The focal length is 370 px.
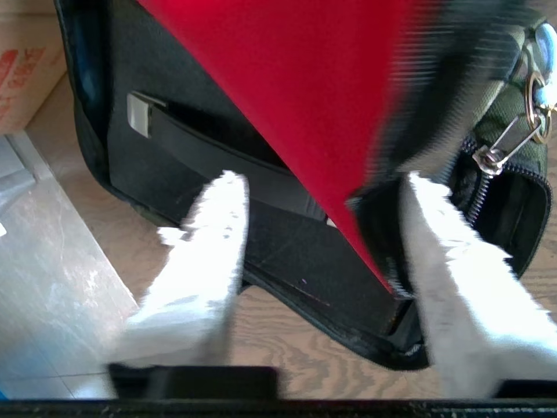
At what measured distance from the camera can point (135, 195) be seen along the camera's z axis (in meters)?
0.317

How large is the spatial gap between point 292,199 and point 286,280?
0.070 m

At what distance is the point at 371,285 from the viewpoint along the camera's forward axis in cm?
22.6

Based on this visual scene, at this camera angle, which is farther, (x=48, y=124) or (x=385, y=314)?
(x=48, y=124)

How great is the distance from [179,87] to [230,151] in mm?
70

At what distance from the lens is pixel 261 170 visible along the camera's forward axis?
216 millimetres

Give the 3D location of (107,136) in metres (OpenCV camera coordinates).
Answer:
(-0.139, -0.059, 0.309)

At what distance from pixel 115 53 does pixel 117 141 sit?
6.7 cm

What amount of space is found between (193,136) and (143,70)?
0.256 feet

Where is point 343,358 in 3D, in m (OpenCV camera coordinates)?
(0.083, 0.193, 0.478)

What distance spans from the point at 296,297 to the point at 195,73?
165mm

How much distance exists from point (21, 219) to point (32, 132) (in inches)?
9.91

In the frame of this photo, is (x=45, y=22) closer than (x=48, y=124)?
Yes

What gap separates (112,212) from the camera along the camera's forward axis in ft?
2.030

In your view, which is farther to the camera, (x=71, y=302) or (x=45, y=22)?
(x=71, y=302)

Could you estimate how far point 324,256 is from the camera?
9.35 inches

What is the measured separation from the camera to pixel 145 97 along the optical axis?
0.872ft

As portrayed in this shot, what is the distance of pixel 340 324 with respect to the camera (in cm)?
25.0

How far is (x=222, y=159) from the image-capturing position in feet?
0.745

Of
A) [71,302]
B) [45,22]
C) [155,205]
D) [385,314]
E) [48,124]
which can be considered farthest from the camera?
[71,302]

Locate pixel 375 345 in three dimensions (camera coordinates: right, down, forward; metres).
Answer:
(0.063, 0.088, 0.240)

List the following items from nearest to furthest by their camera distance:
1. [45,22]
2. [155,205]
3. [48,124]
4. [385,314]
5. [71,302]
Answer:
1. [385,314]
2. [155,205]
3. [45,22]
4. [48,124]
5. [71,302]

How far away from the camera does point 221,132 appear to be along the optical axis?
0.251 m
